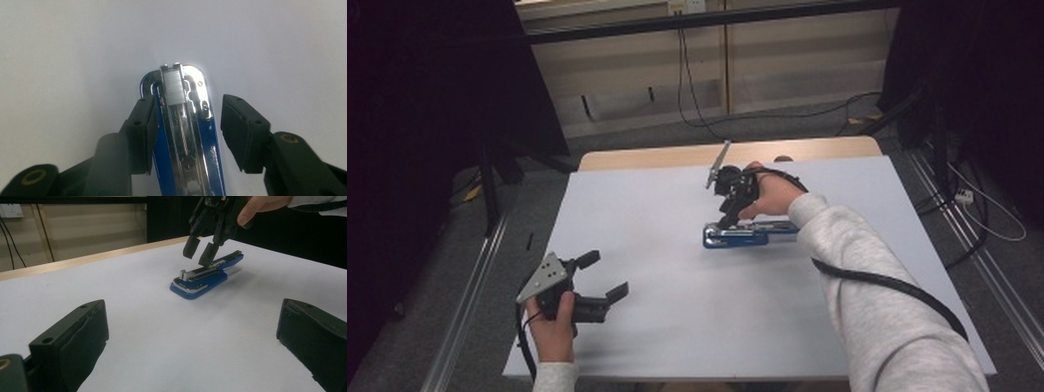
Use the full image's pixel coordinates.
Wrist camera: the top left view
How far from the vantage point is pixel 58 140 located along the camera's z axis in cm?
15.6

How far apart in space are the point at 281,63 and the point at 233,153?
12.0cm

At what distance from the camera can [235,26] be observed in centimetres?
16.7

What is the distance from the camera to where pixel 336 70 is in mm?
160

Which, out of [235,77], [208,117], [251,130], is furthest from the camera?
[235,77]

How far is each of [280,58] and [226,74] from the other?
5.2 centimetres

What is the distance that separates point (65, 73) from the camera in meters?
0.163

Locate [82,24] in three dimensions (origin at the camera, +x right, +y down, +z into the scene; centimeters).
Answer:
(-8.6, -7.0, 16.9)

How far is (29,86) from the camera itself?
0.162 metres

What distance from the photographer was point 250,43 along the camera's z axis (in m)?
0.164

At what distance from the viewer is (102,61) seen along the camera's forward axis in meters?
0.164

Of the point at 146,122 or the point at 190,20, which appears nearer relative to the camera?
the point at 146,122

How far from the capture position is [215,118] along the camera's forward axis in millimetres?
156

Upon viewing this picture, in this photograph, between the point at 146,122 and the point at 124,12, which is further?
the point at 124,12

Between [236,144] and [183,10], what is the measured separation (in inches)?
5.47

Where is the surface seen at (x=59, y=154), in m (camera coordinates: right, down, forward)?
(-0.099, 0.050, 0.154)

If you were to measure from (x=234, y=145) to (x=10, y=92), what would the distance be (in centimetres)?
19.7
